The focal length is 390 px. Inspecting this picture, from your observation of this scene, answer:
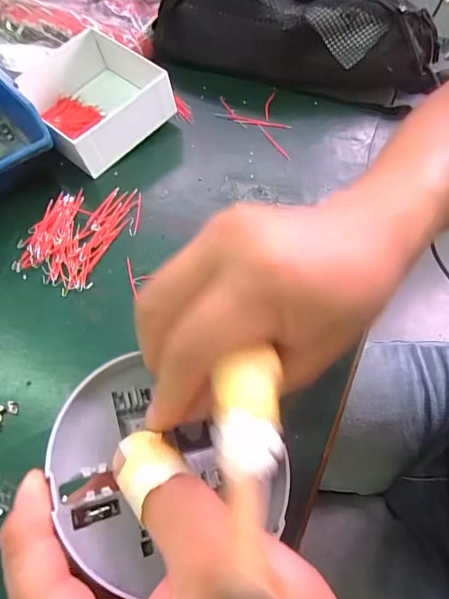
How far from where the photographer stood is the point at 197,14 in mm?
434

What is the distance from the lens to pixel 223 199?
377 mm

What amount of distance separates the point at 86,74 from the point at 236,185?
0.214 meters

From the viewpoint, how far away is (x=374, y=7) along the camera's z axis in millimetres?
402

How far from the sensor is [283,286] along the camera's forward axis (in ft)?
0.444

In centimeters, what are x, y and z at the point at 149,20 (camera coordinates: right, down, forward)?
(-8.0, -30.4, 47.3)

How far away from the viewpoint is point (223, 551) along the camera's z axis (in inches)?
4.68

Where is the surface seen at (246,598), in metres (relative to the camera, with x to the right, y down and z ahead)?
(0.007, 0.092, 0.113)

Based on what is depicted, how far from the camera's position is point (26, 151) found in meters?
0.356

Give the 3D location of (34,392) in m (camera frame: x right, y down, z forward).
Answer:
(-0.133, 0.066, 0.281)

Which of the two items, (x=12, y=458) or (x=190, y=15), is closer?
(x=12, y=458)

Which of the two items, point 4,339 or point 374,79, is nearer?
point 4,339

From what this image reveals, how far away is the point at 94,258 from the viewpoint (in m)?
0.340

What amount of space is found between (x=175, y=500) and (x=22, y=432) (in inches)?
7.21

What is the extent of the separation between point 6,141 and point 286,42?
0.295 meters

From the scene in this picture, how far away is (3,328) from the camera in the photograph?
311mm

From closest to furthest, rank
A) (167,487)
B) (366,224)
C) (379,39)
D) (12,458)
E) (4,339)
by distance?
(167,487) < (366,224) < (12,458) < (4,339) < (379,39)

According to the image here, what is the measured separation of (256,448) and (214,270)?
64 mm

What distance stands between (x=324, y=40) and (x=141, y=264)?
29.4 centimetres

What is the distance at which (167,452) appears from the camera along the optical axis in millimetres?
151

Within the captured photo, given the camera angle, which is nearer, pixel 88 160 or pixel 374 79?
pixel 88 160

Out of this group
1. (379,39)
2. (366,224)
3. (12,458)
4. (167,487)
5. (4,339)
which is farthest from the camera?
(379,39)

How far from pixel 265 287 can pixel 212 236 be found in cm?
3.7
